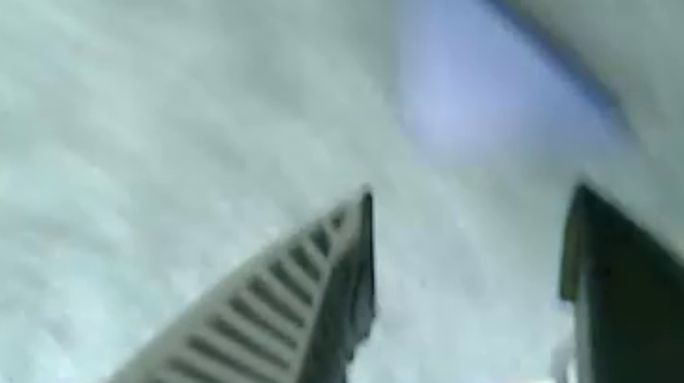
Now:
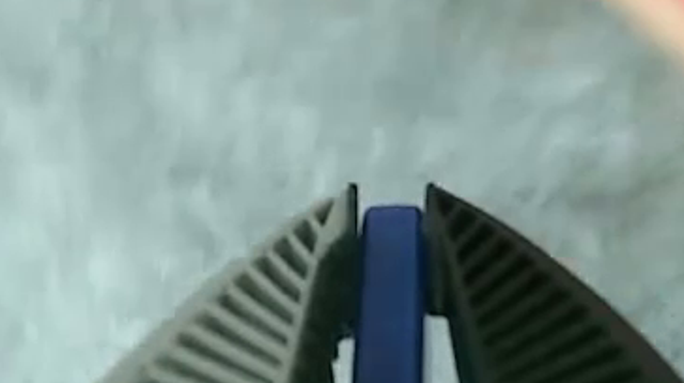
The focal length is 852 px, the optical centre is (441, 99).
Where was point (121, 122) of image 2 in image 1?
out of view
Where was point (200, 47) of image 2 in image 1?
out of view
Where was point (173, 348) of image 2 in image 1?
on the gripper
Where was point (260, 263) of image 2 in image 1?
on the gripper
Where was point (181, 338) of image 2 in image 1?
on the gripper
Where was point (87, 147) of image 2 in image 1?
out of view
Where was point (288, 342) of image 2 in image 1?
on the gripper
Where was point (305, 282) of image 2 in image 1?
on the gripper
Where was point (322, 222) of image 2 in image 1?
on the gripper
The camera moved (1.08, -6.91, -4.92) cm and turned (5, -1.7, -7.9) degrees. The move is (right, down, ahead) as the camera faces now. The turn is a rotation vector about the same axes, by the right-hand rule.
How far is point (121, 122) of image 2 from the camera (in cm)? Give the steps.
Same point in image 1: out of view, so can't triangulate
Depth ≈ 19.8 cm
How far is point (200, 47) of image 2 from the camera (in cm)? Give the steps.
Same point in image 1: out of view, so can't triangulate
Depth ≈ 18.9 cm
